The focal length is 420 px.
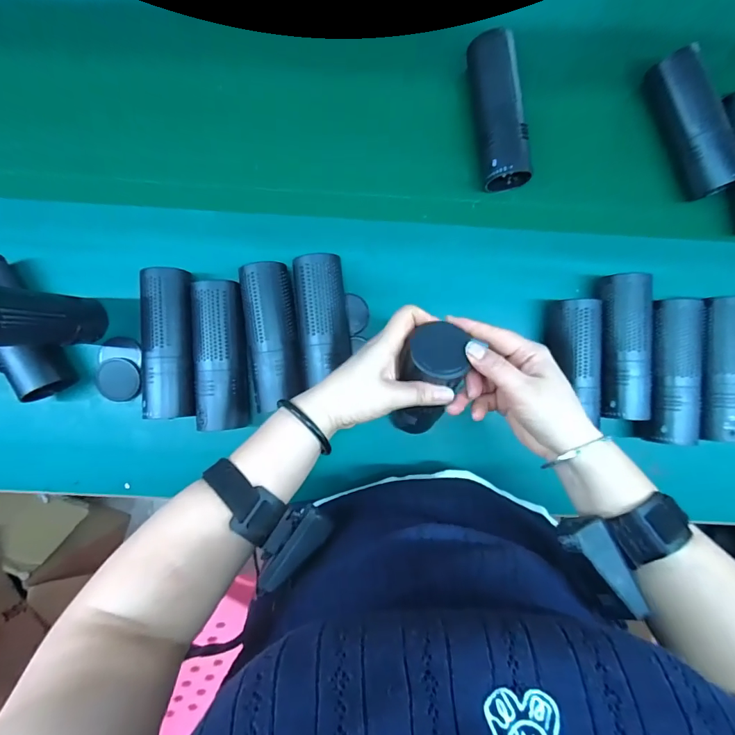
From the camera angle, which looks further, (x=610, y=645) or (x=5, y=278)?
(x=5, y=278)

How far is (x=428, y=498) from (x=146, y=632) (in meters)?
0.231

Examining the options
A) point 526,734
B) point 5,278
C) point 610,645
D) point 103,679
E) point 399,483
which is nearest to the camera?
point 526,734

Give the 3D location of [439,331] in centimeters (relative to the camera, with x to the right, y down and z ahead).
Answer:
(6.3, -3.2, 36.5)

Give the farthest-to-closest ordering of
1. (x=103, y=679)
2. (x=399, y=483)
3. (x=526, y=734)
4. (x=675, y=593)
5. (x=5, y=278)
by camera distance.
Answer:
(x=5, y=278) > (x=399, y=483) > (x=675, y=593) > (x=103, y=679) > (x=526, y=734)

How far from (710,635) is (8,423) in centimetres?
71.2

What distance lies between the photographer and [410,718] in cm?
14.1

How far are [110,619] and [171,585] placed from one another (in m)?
0.034

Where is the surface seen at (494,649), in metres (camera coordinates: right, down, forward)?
(0.051, 0.112, 0.167)

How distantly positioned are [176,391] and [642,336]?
0.519 metres

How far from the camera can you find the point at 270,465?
31.9cm

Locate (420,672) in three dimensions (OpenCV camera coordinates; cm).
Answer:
(2.0, 11.4, 15.6)

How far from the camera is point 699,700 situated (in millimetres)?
154

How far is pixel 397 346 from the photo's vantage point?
0.357 meters

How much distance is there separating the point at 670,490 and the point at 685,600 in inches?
56.16

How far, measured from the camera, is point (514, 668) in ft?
0.532

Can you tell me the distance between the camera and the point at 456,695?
153mm

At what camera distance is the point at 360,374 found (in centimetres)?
34.9

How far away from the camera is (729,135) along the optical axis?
476 millimetres

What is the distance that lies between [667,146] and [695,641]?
1.771 ft

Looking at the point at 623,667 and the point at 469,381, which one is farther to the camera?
the point at 469,381

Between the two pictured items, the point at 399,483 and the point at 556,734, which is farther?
the point at 399,483

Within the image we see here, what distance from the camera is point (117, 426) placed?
50.4cm
